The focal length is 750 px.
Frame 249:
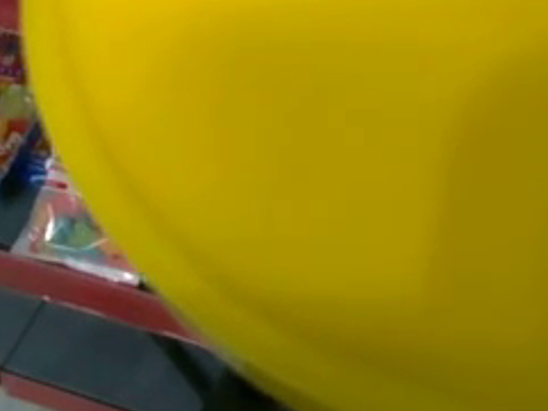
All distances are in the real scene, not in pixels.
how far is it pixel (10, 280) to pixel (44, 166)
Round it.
0.11 meters
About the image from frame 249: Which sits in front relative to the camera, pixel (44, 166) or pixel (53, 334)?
pixel (44, 166)
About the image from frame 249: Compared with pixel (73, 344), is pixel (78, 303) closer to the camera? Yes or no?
yes
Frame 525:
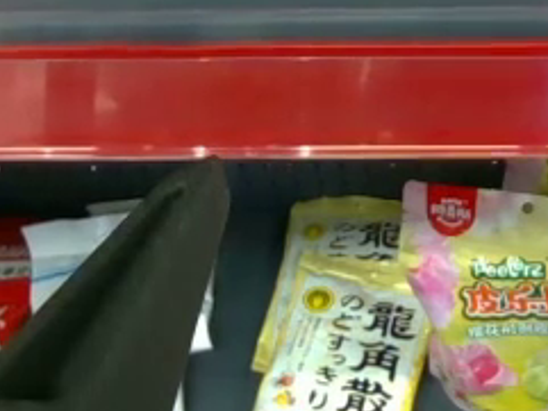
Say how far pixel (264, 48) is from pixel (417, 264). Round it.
0.29 meters
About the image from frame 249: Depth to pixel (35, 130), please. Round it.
0.80 meters
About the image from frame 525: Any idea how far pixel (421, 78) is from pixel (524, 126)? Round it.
0.04 meters
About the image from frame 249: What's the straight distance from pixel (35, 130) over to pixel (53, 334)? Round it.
0.46 meters
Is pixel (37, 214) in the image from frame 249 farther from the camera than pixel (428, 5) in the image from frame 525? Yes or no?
yes
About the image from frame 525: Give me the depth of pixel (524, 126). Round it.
0.24 meters
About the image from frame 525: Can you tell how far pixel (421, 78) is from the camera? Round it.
0.24 meters
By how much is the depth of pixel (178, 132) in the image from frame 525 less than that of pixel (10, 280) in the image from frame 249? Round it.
0.51 meters
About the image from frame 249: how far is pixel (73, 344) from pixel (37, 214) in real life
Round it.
0.45 meters
